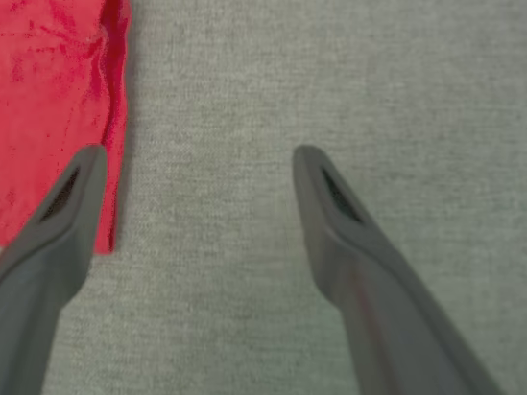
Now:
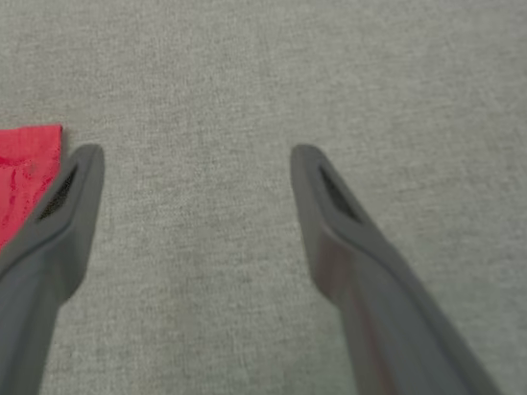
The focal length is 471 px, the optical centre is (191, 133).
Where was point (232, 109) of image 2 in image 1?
out of view
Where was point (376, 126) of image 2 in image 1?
out of view
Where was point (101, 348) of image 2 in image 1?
[209, 29]
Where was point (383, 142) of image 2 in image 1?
out of view
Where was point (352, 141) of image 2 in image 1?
out of view
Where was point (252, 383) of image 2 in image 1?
[340, 63]
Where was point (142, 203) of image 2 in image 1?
out of view
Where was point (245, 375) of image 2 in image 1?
[334, 57]
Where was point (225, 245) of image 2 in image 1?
out of view
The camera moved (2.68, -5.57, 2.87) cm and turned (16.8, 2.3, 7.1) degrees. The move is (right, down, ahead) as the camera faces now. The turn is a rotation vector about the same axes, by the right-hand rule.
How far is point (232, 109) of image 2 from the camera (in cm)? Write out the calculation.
Same point in image 1: out of view, so can't triangulate
Estimated depth: about 19.2 cm
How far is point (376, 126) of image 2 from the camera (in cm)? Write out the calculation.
Same point in image 1: out of view, so can't triangulate
Estimated depth: about 17.8 cm
